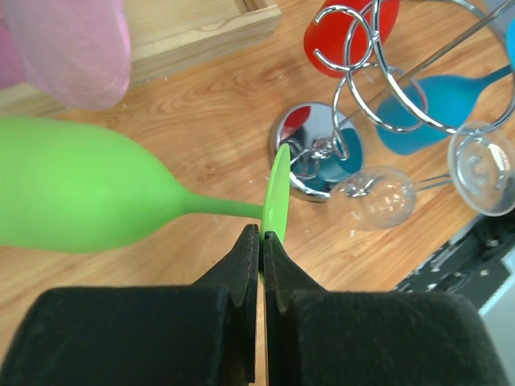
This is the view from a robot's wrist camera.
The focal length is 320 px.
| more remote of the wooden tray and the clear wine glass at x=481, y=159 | The wooden tray |
